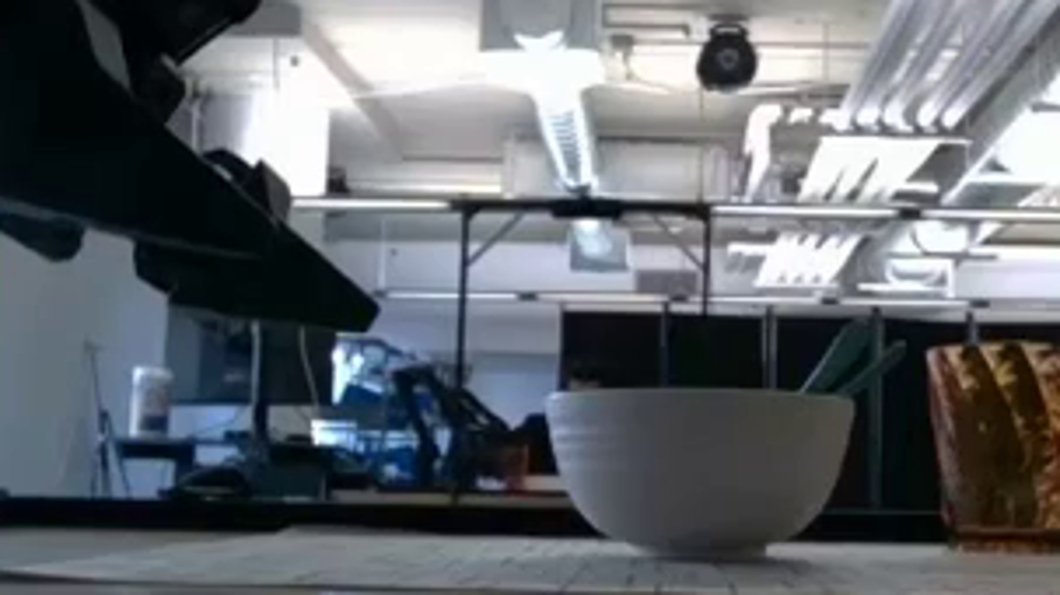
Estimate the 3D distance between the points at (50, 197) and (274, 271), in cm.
10.1
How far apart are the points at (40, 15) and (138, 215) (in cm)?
5.2
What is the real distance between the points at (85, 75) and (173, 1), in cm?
8.2
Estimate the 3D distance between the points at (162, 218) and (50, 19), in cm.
5.5
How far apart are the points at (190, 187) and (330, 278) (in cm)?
9.0
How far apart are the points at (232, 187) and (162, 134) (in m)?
0.02
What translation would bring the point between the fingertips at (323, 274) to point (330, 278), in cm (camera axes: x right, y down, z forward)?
-1.0, -0.3, 4.3
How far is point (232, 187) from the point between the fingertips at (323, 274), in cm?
4.8
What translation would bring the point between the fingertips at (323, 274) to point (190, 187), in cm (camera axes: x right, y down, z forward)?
-2.1, -1.9, -4.5
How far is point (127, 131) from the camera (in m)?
0.29
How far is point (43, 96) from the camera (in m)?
0.29
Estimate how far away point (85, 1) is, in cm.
28.9
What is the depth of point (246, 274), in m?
0.39
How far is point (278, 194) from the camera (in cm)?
40.3
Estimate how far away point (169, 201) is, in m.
0.29
